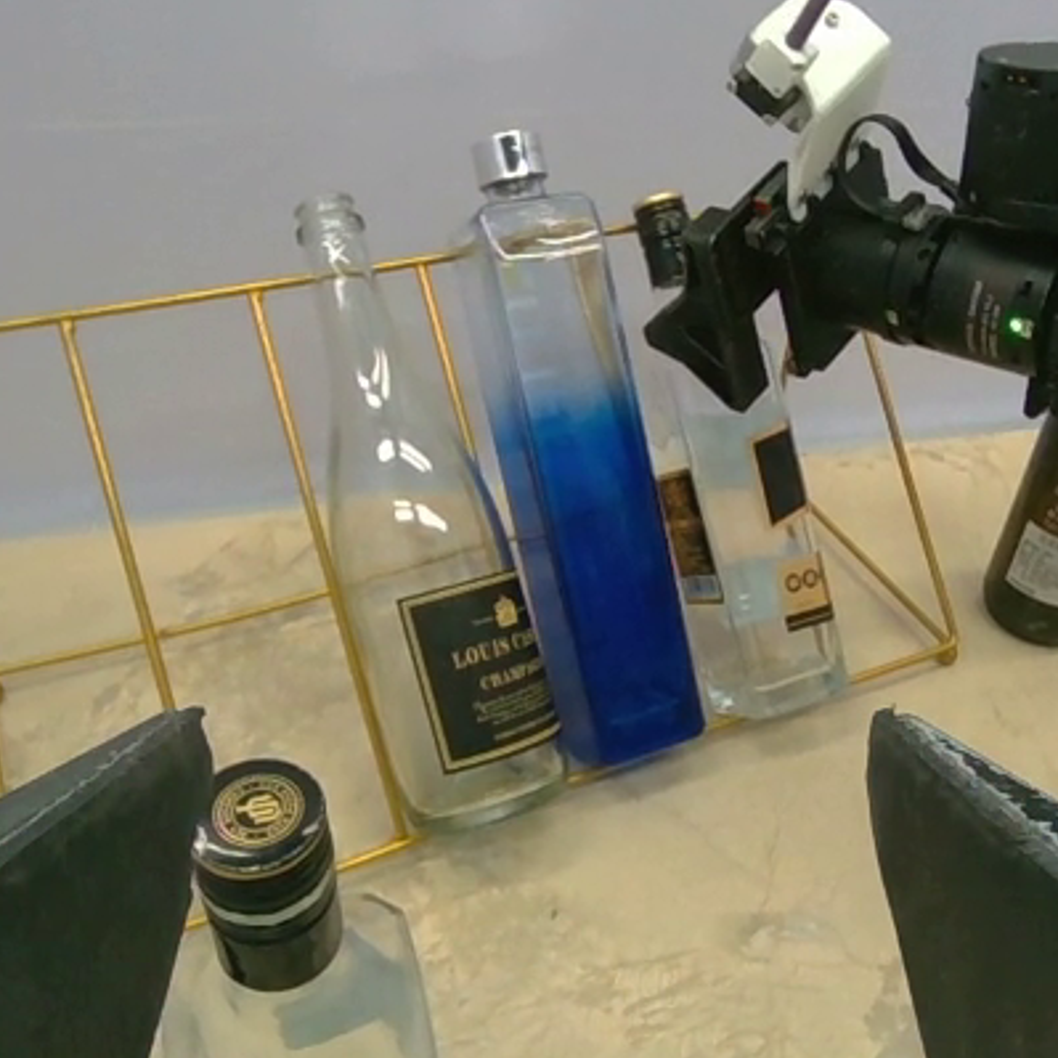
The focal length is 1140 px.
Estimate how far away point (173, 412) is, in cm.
71.9
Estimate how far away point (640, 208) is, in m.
0.608
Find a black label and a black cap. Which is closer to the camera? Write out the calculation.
Black label: pixel (475, 650), depth ≈ 50.8 cm
Black cap: pixel (263, 863), depth ≈ 22.9 cm
Comparison: 22.9 < 50.8
Closer: black cap
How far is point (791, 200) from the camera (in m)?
0.466
